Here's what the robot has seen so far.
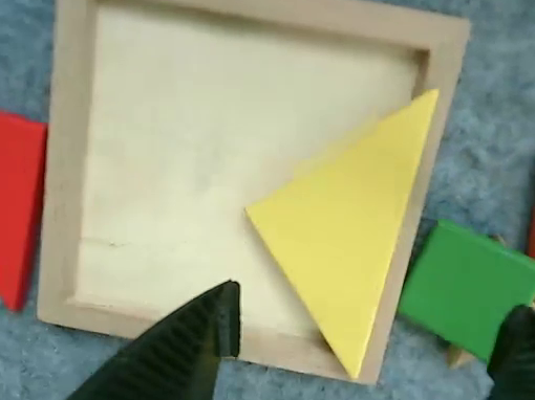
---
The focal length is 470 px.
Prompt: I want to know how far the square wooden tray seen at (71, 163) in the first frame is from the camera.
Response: 15.7 centimeters.

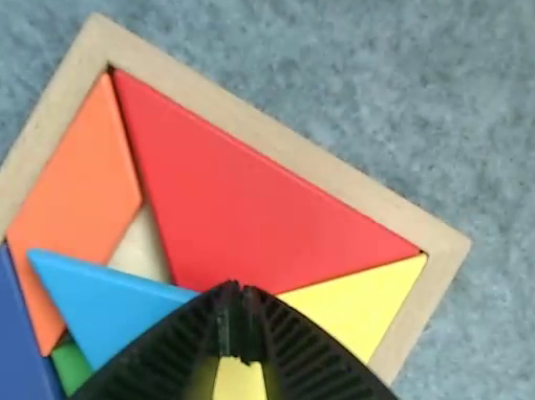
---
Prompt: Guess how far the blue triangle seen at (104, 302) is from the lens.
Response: 12.1 centimeters.

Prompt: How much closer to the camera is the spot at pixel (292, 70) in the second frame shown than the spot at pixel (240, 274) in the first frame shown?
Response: 2.7 centimeters.

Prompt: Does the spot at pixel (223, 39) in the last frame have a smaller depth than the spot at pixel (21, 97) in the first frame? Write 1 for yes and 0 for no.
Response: 1

